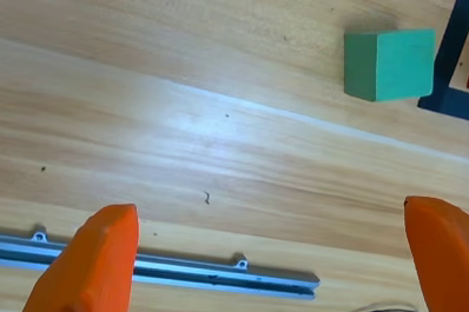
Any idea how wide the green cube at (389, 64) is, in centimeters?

5.5cm

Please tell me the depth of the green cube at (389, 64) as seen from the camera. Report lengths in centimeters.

27.5cm

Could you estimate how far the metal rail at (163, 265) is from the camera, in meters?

0.311m

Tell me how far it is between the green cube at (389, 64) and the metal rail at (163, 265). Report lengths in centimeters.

19.2cm

